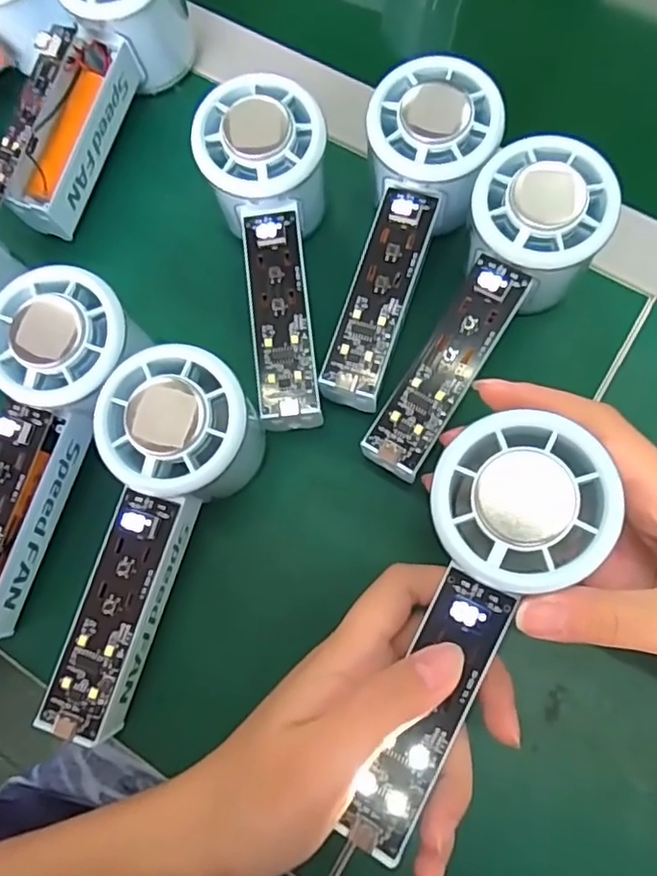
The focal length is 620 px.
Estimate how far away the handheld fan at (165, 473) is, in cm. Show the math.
Edges: (176, 345), (97, 744)
Actual size ≈ 16.5 cm
Size in pixels = √((176 - 97)² + (744 - 345)²) = 407 px
Distance = focal length × actual size / size in pixels = 620 × 16.5 / 407 = 25.1 cm
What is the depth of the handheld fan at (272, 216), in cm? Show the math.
Edges: (247, 74), (307, 428)
Actual size ≈ 16.6 cm
Size in pixels = √((307 - 247)² + (428 - 74)²) = 359 px
Distance = focal length × actual size / size in pixels = 620 × 16.6 / 359 = 28.7 cm
